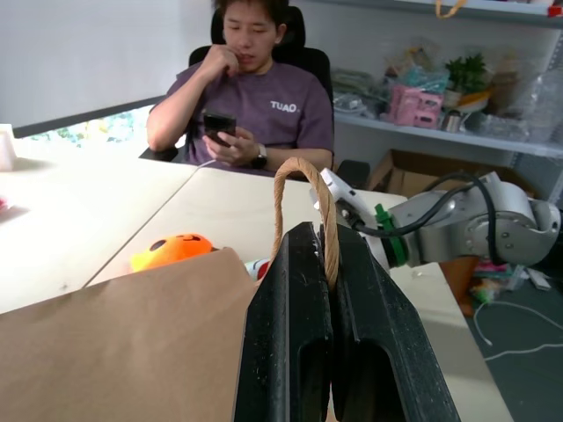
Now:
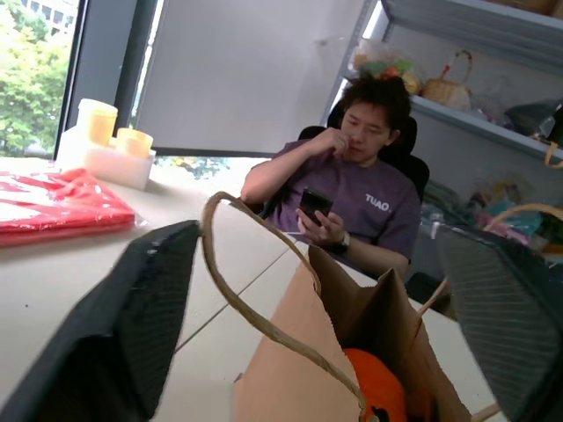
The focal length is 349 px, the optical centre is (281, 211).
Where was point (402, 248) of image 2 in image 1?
[321, 143]
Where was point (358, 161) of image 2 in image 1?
[253, 69]
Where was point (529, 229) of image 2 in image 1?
[439, 88]
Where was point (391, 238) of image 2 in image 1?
[309, 137]
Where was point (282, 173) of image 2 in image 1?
[184, 109]
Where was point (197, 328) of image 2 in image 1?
[87, 278]
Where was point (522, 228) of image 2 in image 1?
[433, 88]
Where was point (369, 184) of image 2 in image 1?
[271, 90]
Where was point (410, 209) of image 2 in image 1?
[318, 103]
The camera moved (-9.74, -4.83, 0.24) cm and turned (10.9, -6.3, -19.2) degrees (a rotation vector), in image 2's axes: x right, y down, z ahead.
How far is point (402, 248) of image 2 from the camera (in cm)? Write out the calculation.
Same point in image 1: (321, 143)
Lens distortion: small
Without the rotation = (321, 143) rotated by (-10.9, 6.3, 19.2) degrees = (368, 232)
Parallax in x = 368 - 402 = -34 px
Pixels from centre = 368 - 281 = 87 px
Depth = (focal length · move right - pixels from centre · move ahead) / parallax = (349 · (-9.74) - 87 · 0.24) / (-34) = (-3399.26 - 20.88) / (-34) = -3420.14 / (-34) = 100.6 cm
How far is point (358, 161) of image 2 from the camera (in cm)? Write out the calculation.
Same point in image 1: (253, 69)
Lens distortion: small
Without the rotation = (253, 69) rotated by (-10.9, 6.3, 19.2) degrees = (326, 145)
Parallax in x = 326 - 358 = -32 px
Pixels from centre = 326 - 281 = 45 px
Depth = (focal length · move right - pixels from centre · move ahead) / parallax = (349 · (-9.74) - 45 · 0.24) / (-32) = (-3399.26 - 10.8) / (-32) = -3410.06 / (-32) = 106.6 cm
